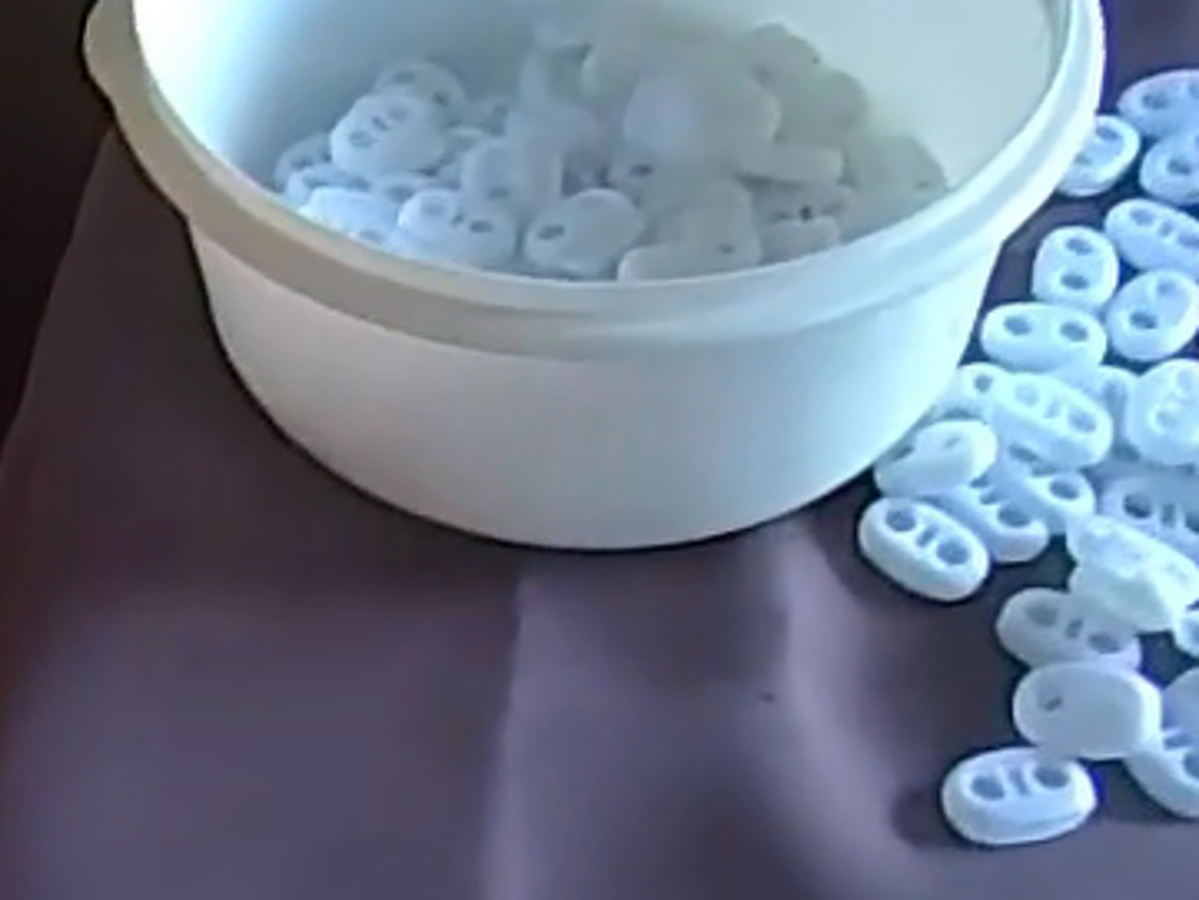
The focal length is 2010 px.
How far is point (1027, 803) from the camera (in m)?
0.31
